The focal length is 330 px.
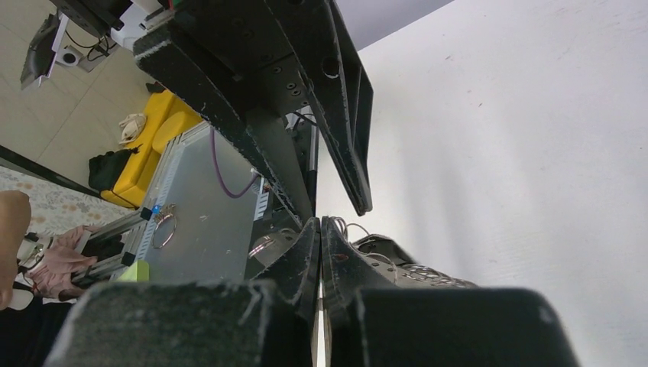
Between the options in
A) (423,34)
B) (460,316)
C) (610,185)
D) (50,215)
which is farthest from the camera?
(50,215)

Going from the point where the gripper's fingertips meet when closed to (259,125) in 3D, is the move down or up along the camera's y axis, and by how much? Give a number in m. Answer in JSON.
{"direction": "up", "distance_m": 0.050}

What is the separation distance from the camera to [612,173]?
1.074 feet

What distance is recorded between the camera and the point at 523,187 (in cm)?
36.7

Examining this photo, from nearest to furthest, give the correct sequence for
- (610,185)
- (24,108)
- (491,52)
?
(610,185) < (491,52) < (24,108)

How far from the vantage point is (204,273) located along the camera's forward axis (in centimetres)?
59.7

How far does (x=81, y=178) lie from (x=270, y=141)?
8.976 feet

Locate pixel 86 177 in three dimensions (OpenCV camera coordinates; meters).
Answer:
(-1.717, -0.067, 2.359)

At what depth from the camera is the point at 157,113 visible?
2632mm

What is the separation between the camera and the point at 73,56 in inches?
30.03

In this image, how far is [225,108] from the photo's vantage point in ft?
0.513

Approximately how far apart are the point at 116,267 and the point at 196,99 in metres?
0.777

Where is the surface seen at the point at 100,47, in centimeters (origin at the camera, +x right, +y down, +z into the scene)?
(-51.5, -32.0, 75.0)

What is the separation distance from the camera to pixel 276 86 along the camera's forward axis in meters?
0.170

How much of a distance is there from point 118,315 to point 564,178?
422 millimetres

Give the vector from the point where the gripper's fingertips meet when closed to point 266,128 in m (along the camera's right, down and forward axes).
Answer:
(-0.030, -0.050, 0.031)

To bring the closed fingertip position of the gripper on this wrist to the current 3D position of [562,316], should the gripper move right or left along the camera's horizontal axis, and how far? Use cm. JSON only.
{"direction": "right", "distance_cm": 21.2}

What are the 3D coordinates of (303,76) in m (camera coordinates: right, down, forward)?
(-0.009, -0.049, 0.147)

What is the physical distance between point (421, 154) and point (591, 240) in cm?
22.0

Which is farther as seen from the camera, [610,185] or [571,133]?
[571,133]

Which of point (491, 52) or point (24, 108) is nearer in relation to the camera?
point (491, 52)

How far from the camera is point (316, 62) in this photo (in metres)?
0.140

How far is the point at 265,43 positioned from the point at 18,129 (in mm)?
2749

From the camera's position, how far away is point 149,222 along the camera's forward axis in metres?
0.813

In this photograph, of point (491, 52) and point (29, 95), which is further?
point (29, 95)

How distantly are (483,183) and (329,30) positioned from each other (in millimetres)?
331

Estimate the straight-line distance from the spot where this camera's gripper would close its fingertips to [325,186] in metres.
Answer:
0.399
